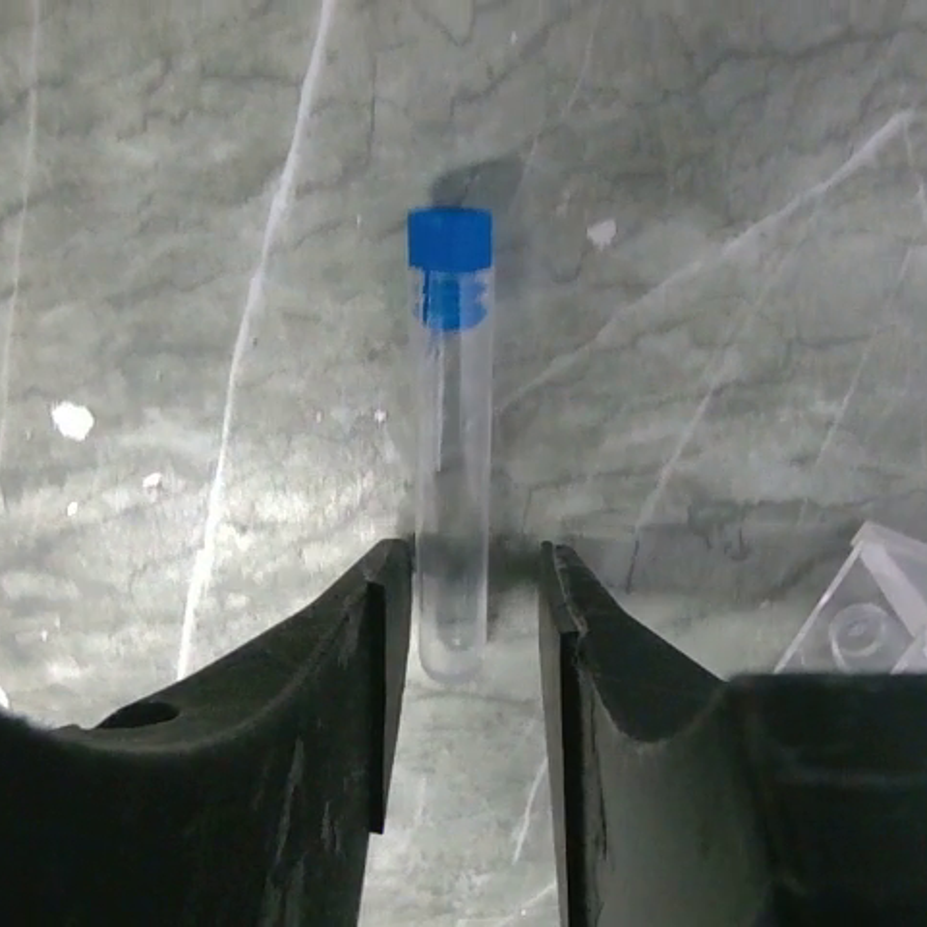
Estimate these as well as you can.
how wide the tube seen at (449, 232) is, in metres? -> 0.012 m
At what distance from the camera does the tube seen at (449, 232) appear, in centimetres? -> 12.5 cm
